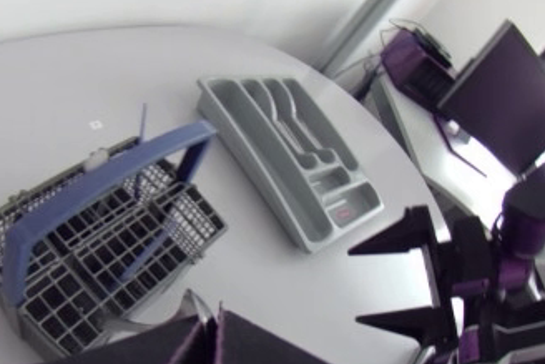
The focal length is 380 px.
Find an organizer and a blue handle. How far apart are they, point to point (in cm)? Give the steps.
Organizer: pixel (281, 138), depth ≈ 65.2 cm
Blue handle: pixel (193, 135), depth ≈ 31.0 cm
Gap in the image plane ≈ 14.5 cm
Depth gap = 65.2 - 31.0 = 34.2 cm
Distance = √(gap in the image plane² + depth gap²) = √(14.5² + 34.2²) = 37.1 cm
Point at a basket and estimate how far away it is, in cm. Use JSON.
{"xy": [88, 241], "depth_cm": 31.3}
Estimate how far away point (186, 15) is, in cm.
84.3
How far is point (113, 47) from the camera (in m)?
0.675
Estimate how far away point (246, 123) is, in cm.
68.8
